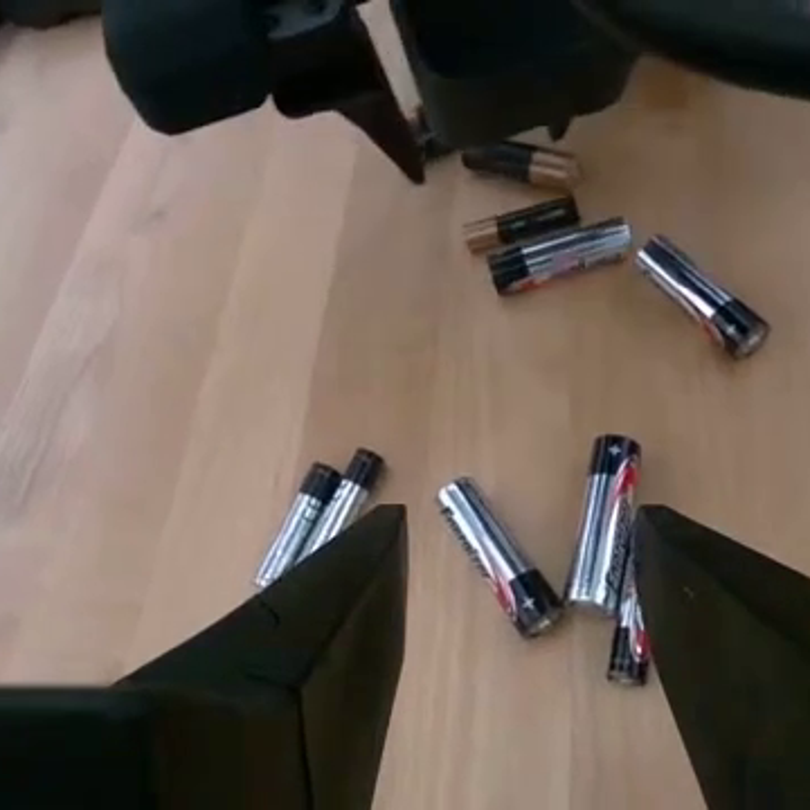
To get to the dark battery at pixel 554,214, does the silver-and-black battery at pixel 529,599 need to travel up or down in the frame?
(A) down
(B) up
B
Spatially speaking, is the gripper on the right-hand side of the dark battery at pixel 554,214?
(A) No
(B) Yes
A
